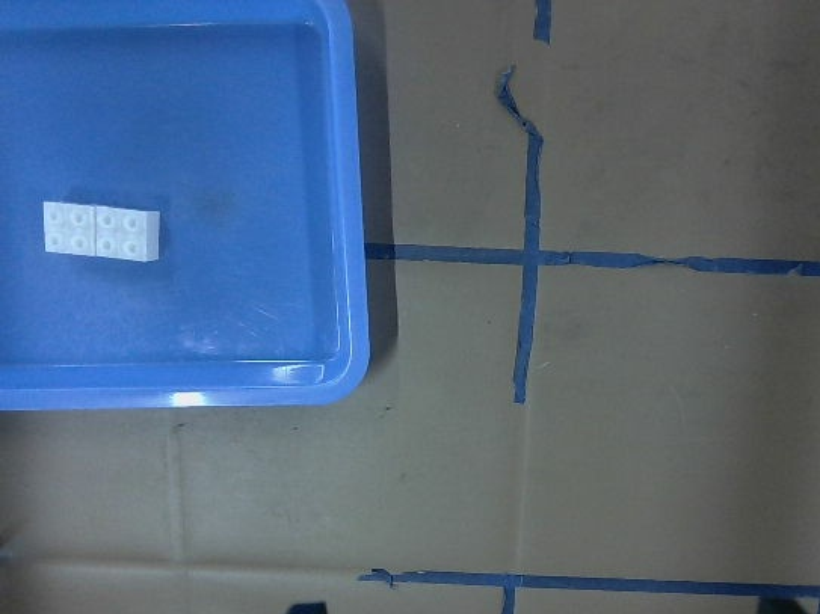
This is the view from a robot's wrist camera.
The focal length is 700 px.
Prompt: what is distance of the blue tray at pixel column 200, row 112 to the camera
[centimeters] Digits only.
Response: 44.8

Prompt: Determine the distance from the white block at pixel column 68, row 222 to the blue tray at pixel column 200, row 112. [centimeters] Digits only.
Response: 10.9

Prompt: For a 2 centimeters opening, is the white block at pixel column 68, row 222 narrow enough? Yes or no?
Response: no

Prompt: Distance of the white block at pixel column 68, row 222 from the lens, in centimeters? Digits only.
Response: 44.5

